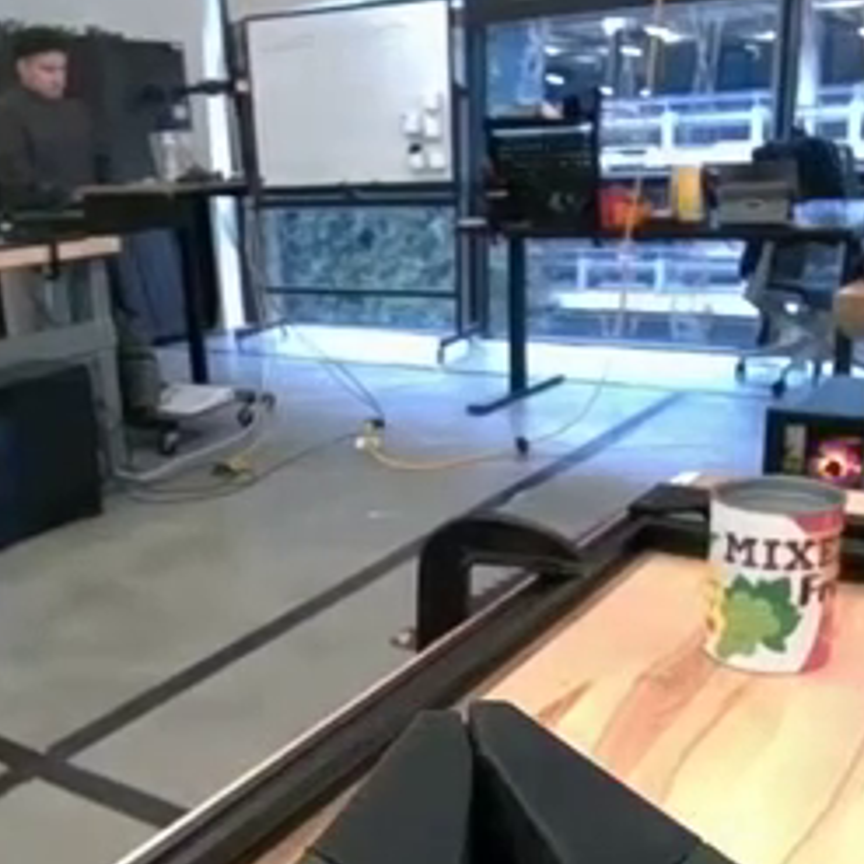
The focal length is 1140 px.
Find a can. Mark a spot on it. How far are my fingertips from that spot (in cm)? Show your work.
Where the fingertips would meet: pixel (459, 755), depth ≈ 11.0 cm
Can: pixel (774, 512), depth ≈ 55.5 cm
Ahead = object depth - fingertip depth = 55.5 - 11.0 = 44.5 cm
Right of the fingertips ≈ 19.6 cm
Down from the fingertips ≈ -4.1 cm
Distance = √(ahead² + right² + down²) = √(44.5² + 19.6² + (-4.1)²) = 48.8 cm
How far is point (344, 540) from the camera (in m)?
3.466
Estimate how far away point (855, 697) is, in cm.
53.7
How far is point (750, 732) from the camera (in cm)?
50.9
